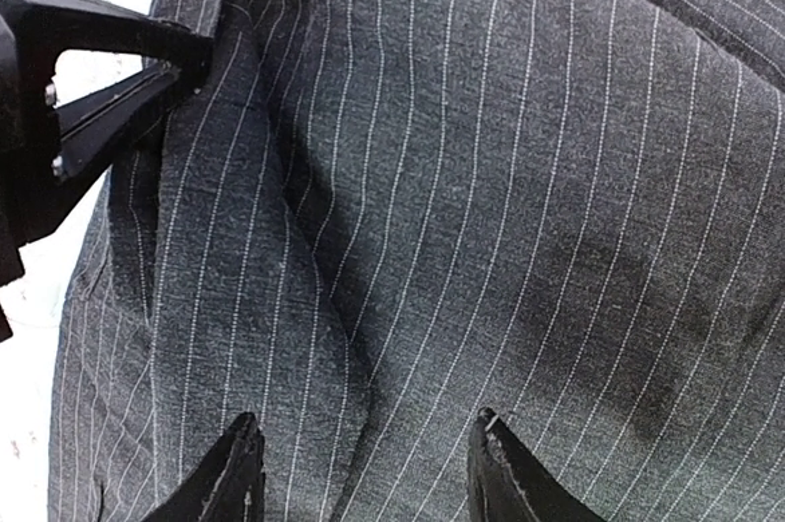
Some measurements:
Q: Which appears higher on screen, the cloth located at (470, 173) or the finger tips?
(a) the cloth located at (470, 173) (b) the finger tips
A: (a) the cloth located at (470, 173)
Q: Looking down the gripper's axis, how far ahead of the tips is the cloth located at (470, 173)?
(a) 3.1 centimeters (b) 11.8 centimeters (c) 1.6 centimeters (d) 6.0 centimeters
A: (d) 6.0 centimeters
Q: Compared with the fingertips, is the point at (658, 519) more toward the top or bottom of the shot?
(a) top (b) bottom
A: (b) bottom
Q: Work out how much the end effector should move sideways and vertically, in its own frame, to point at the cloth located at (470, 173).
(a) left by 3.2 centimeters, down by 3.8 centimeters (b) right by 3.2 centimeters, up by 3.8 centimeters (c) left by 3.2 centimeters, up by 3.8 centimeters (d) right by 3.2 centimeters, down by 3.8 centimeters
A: (b) right by 3.2 centimeters, up by 3.8 centimeters
